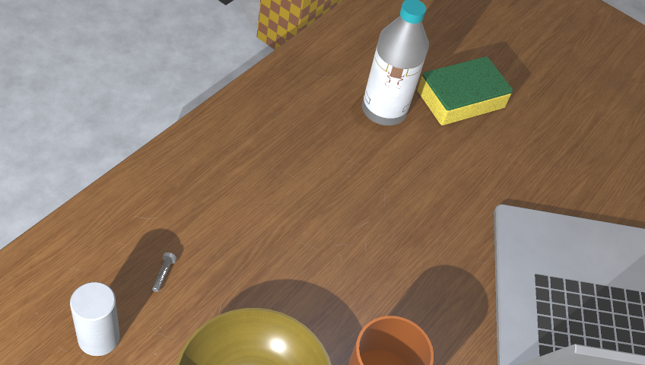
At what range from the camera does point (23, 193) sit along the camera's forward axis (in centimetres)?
185.1

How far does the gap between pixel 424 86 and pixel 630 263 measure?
36.1 cm

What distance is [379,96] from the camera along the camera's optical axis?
109.8 cm

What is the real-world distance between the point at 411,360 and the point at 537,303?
0.593 ft

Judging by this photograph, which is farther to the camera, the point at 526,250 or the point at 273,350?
the point at 526,250

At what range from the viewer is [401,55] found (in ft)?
3.391

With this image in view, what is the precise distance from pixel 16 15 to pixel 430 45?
1.365 meters

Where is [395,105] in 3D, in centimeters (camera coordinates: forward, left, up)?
(110.4, -9.7, 10.3)

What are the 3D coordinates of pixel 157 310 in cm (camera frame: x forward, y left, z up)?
(92.1, 18.3, -14.2)

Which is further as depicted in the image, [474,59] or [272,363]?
[474,59]

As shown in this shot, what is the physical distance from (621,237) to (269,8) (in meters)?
1.310

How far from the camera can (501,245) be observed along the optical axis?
3.361 feet

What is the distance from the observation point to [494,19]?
1303mm

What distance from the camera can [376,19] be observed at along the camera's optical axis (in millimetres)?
1265

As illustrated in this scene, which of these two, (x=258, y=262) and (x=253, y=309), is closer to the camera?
(x=253, y=309)

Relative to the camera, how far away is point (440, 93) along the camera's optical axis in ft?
3.723

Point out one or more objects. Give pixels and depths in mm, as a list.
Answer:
- sponge (464, 90): 1144 mm
- bolt (163, 270): 940 mm

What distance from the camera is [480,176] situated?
1.104 metres
